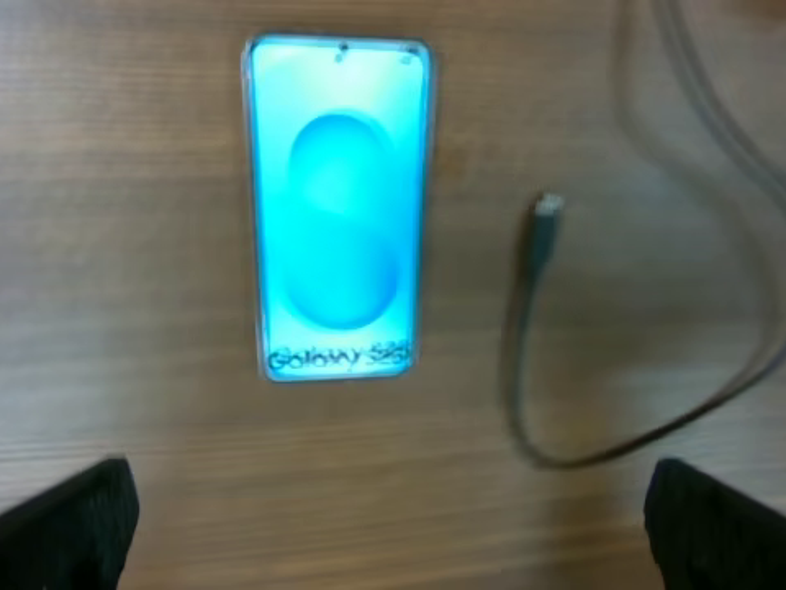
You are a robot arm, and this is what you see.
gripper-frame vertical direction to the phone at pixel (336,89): Up.
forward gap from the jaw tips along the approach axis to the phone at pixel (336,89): 14.8 cm.
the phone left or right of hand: Left.
